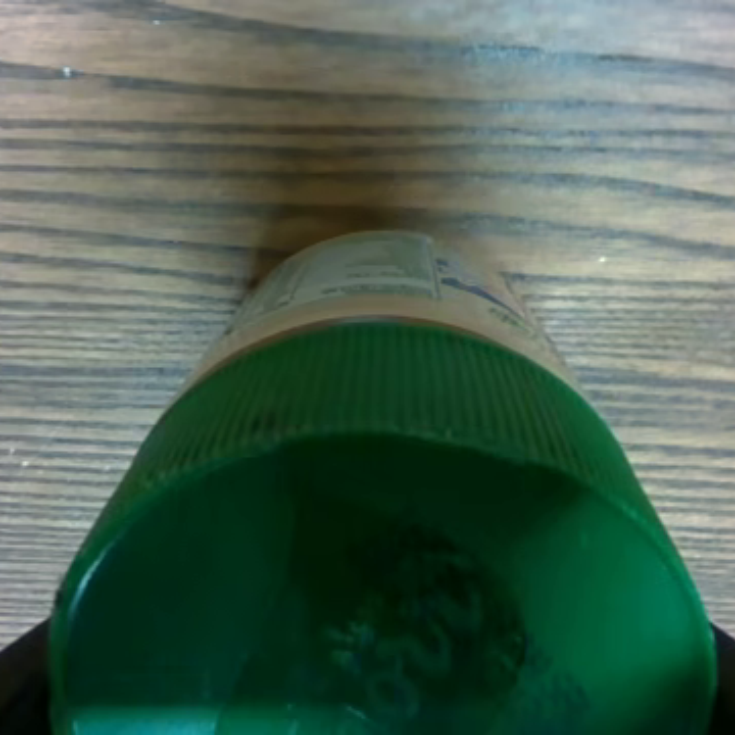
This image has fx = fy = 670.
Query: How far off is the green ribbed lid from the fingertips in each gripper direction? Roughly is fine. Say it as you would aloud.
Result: Zero centimetres left / three centimetres up / two centimetres back.
